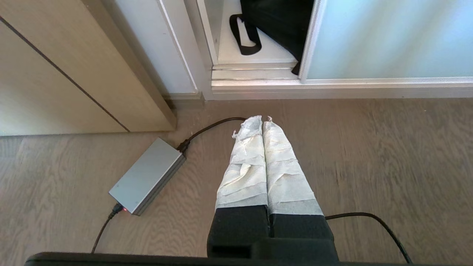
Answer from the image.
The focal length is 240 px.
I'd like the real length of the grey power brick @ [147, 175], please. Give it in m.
0.221 metres

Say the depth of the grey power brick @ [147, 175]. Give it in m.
0.716 metres

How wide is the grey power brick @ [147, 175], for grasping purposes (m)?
0.115 metres

